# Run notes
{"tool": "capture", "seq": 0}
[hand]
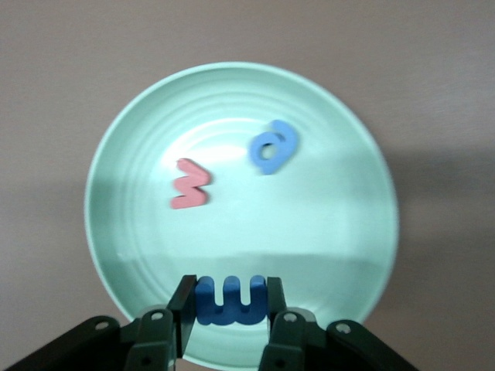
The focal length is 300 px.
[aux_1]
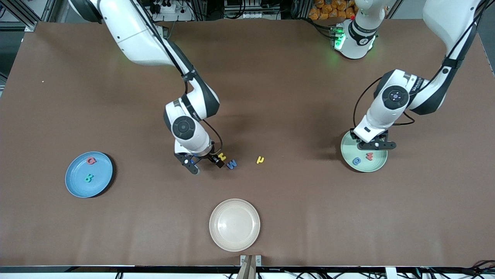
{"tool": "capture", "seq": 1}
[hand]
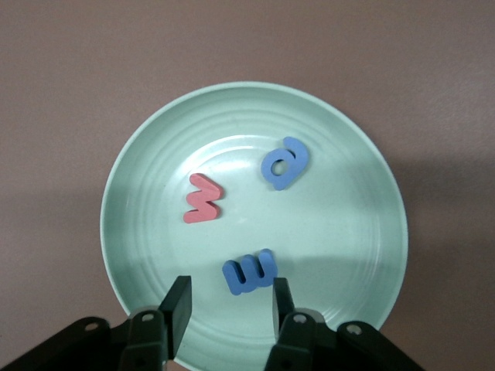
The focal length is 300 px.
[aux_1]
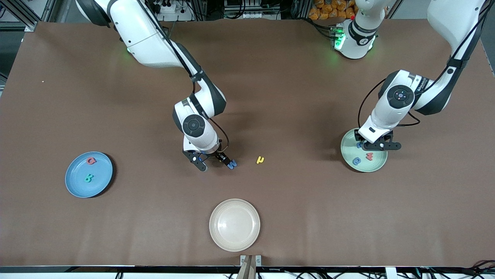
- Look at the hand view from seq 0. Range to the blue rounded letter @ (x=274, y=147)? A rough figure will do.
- 20 cm
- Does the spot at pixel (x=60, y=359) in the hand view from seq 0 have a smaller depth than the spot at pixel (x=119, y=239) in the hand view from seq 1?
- yes
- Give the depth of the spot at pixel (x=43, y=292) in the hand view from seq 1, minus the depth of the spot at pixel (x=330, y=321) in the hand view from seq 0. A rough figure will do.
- 6 cm
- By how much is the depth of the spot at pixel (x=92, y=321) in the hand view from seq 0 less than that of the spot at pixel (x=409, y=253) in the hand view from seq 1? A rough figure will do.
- 9 cm
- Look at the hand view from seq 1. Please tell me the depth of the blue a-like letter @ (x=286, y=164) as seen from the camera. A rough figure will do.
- 20 cm
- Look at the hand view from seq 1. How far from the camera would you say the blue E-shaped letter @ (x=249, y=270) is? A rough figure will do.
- 21 cm
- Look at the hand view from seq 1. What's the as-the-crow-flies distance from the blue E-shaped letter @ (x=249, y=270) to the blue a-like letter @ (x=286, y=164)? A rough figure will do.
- 8 cm
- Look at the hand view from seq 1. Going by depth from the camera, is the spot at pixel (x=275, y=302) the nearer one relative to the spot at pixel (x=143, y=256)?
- yes
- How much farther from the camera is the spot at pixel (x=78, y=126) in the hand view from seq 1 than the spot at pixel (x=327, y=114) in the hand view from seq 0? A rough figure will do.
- 6 cm
